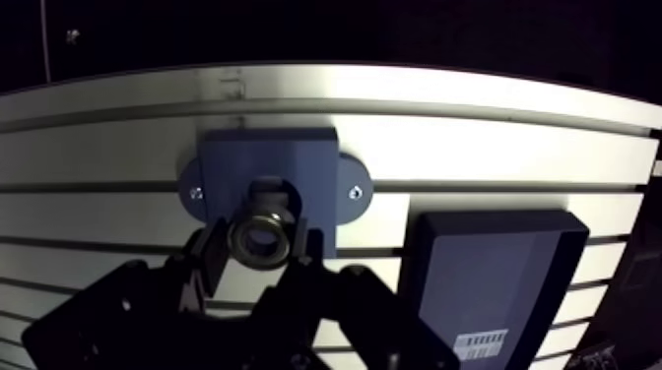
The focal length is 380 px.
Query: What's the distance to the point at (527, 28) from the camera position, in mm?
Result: About 196 mm.
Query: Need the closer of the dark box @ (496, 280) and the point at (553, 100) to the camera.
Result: The point at (553, 100).
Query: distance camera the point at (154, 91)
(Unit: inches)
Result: About 7.9 in.
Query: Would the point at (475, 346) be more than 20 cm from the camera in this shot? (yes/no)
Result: Yes.
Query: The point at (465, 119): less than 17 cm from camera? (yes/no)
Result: No.
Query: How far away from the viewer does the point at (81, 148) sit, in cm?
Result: About 21.4 cm.
